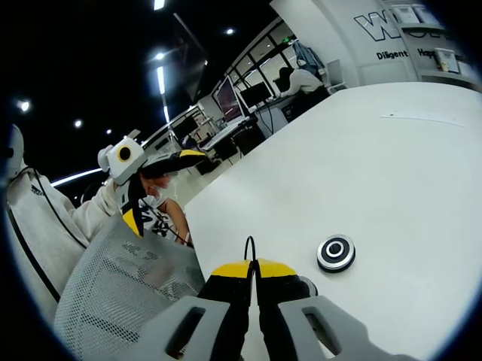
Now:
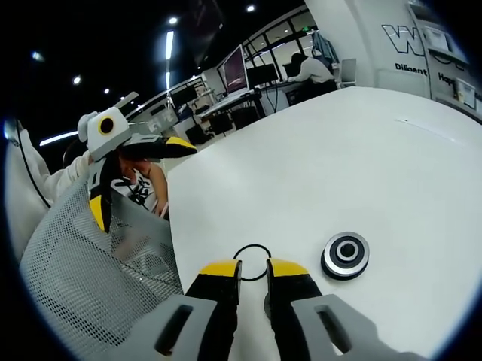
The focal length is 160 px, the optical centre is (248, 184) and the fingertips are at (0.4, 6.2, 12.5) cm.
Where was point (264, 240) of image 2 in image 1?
[271, 249]
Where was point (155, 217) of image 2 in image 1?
[179, 246]
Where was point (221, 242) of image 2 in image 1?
[239, 257]
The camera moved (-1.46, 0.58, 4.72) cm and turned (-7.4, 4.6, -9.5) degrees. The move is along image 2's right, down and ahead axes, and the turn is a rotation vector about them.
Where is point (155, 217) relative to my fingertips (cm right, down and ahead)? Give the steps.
In image 1: (179, 246)
Lens distortion: too large to triangulate
Depth by eye ≈ 25.9 cm
Right of the camera ≈ -17.3 cm
Down from the camera ≈ 6.1 cm
From the fingertips = (right, down, depth) - fingertips = (-17.3, 6.1, 25.9) - (0.4, 6.2, 12.5) = (-17.7, -0.1, 13.4) cm
Between the fingers? no
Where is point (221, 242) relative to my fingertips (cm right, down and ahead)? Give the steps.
In image 1: (239, 257)
Lens distortion: too large to triangulate
Depth by eye ≈ 18.9 cm
Right of the camera ≈ -3.3 cm
Down from the camera ≈ 7.2 cm
From the fingertips = (right, down, depth) - fingertips = (-3.3, 7.2, 18.9) - (0.4, 6.2, 12.5) = (-3.7, 1.0, 6.4) cm
Between the fingers? no
